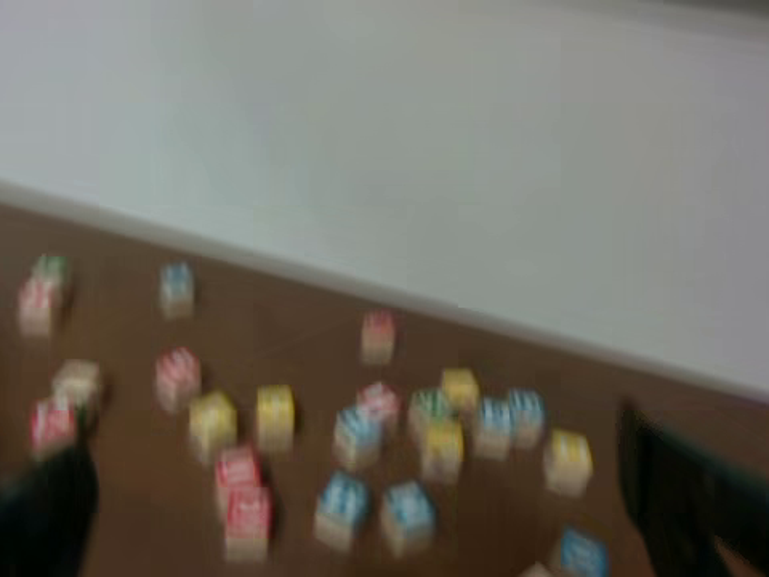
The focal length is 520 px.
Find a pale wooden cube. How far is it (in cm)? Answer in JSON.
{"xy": [567, 454], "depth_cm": 45.9}
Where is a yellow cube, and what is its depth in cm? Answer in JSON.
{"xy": [460, 390], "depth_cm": 50.7}
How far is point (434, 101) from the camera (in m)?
0.550
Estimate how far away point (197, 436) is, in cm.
43.5
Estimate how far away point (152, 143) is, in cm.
66.1
